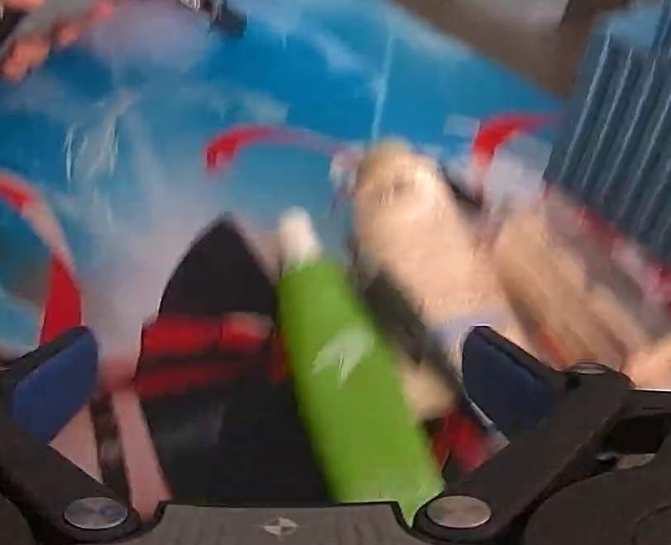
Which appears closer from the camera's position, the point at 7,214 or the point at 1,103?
the point at 7,214

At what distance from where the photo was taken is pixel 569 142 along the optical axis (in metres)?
0.30

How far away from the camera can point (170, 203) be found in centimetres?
28.0

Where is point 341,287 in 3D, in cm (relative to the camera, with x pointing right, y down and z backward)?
(0.2, 0.5, -22.9)

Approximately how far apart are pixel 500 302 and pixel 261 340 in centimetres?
9.2

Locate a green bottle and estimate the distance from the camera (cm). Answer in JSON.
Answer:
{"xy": [348, 382], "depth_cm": 19.6}

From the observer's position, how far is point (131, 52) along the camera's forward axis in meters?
0.38

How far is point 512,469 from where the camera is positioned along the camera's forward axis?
7.0 cm

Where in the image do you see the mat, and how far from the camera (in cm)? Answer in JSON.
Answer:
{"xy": [150, 150], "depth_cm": 30.5}

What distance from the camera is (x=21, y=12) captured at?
30.5 cm

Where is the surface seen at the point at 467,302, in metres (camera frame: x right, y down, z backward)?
(0.049, 0.012, -0.228)

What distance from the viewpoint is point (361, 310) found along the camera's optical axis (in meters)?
0.22

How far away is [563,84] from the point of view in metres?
0.42

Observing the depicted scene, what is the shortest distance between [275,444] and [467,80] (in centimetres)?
29.1

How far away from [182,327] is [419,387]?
91 mm

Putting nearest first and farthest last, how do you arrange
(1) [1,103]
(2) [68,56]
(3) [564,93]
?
(1) [1,103] < (2) [68,56] < (3) [564,93]

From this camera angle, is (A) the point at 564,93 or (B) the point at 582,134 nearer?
(B) the point at 582,134

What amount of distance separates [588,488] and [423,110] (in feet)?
1.06

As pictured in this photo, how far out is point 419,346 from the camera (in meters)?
0.22
